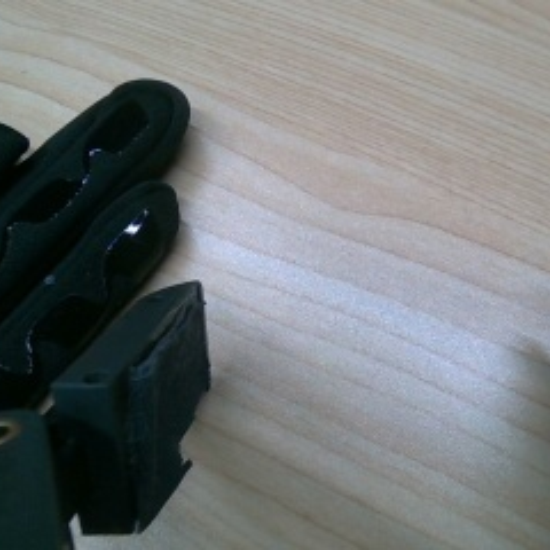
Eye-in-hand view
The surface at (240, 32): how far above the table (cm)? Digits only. 0.0
